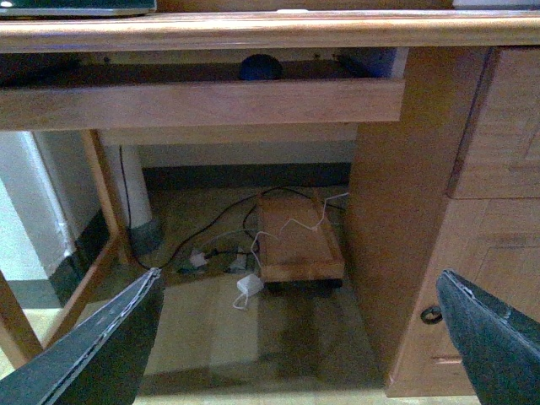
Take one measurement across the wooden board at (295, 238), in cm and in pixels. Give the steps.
Physical size ≈ 25.6 cm
Edge pixels: (259, 240), (334, 236)
Size in the image = sqrt((334 - 259)^2 + (240 - 236)^2) = 75 px
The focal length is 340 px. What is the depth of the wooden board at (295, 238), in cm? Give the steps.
Distance = focal length * physical size / size in the image = 340 * 25.6 / 75 = 116.1 cm
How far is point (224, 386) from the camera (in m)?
0.803
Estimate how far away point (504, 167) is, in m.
0.452
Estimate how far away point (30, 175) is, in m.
0.879
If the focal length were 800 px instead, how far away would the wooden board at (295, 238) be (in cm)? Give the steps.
Distance = focal length * physical size / size in the image = 800 * 25.6 / 75 = 273.1 cm
